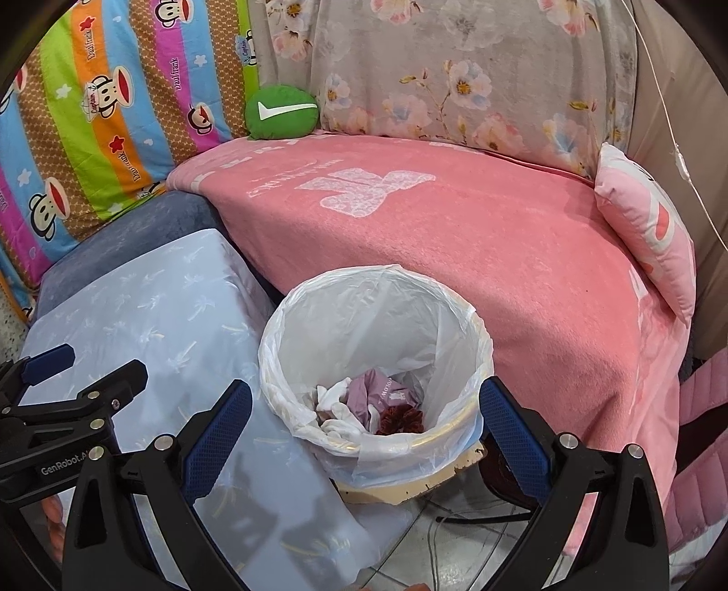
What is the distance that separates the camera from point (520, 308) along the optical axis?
0.979 ft

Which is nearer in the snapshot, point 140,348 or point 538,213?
point 140,348

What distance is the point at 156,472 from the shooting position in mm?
51

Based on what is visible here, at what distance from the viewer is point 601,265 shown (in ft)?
1.111

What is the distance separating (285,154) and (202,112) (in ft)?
1.703

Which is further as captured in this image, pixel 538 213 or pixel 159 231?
pixel 159 231

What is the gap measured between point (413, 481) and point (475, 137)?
37.79 inches

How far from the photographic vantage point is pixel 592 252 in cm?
36.3

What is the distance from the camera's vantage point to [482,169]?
625 mm

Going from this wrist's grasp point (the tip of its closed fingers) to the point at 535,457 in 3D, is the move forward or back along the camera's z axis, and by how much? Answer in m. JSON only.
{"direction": "back", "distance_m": 0.065}

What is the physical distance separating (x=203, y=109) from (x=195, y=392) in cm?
117.9

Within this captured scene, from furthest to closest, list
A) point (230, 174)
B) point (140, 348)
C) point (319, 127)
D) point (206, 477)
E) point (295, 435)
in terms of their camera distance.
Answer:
point (319, 127) > point (230, 174) > point (140, 348) > point (295, 435) > point (206, 477)

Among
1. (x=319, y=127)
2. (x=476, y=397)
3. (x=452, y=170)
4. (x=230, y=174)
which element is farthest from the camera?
(x=319, y=127)

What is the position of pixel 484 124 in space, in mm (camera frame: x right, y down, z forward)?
(380, -582, 708)

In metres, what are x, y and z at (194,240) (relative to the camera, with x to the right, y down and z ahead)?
(-0.363, -0.140, 0.511)

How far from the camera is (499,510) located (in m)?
0.678

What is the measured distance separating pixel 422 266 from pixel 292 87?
4.106 ft

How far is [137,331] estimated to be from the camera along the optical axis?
0.322m

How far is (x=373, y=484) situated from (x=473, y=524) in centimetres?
76.4

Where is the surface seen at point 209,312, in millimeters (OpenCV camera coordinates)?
(-216, 9, 348)

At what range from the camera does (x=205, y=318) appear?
1.113 feet

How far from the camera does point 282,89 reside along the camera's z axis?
3.240 feet

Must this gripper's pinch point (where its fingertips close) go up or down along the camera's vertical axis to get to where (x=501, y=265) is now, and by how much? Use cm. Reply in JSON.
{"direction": "up", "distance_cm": 9.1}

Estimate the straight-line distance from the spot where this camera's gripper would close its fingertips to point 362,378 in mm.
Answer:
297

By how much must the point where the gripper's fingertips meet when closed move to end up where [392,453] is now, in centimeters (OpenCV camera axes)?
(2.0, 8.1, 7.3)

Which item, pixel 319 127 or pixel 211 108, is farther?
pixel 319 127

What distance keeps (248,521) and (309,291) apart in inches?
10.66
